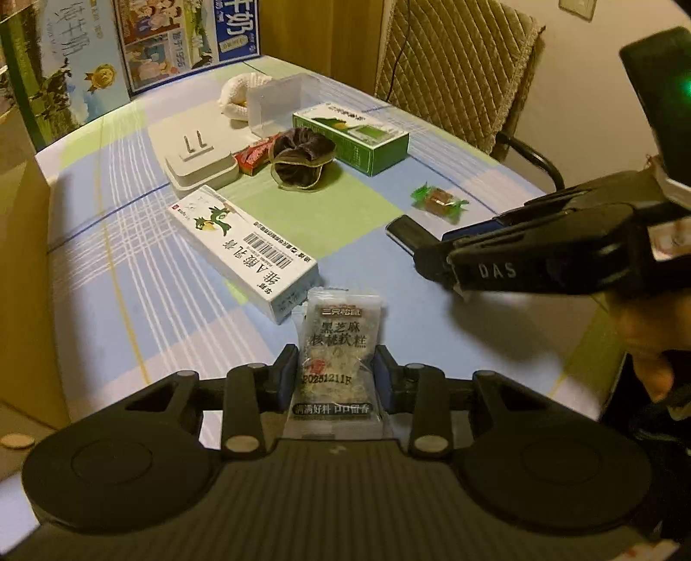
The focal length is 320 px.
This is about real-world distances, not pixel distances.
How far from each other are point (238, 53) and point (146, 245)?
0.511 meters

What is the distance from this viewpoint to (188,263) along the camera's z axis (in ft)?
0.704

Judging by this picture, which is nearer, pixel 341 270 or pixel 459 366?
pixel 459 366

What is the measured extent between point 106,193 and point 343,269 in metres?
0.264

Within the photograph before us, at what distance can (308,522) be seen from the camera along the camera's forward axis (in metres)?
0.040

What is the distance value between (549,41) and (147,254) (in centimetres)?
84.4

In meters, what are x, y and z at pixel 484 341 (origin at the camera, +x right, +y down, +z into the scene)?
(0.092, 0.043, 0.183)

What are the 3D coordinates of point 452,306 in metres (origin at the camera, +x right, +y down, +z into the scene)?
(0.075, 0.022, 0.199)

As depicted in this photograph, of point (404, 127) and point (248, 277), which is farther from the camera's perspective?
point (404, 127)

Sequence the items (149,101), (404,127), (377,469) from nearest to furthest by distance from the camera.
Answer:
1. (377,469)
2. (404,127)
3. (149,101)

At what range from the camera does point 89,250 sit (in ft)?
0.718

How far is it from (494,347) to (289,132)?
24.4 centimetres

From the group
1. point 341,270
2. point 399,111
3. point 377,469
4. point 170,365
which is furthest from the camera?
point 399,111

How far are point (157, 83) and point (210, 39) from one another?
132 mm

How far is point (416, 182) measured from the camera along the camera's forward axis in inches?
11.15

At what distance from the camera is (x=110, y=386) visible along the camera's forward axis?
5.96 inches

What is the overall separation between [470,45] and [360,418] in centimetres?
81.2

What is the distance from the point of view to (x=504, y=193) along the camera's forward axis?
0.924ft

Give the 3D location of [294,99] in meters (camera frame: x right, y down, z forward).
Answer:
(-0.049, -0.200, 0.330)

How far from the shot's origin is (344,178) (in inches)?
11.11

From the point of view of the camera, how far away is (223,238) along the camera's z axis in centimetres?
19.5

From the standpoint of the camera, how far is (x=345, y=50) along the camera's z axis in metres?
0.778

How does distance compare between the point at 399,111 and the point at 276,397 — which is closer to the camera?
the point at 276,397
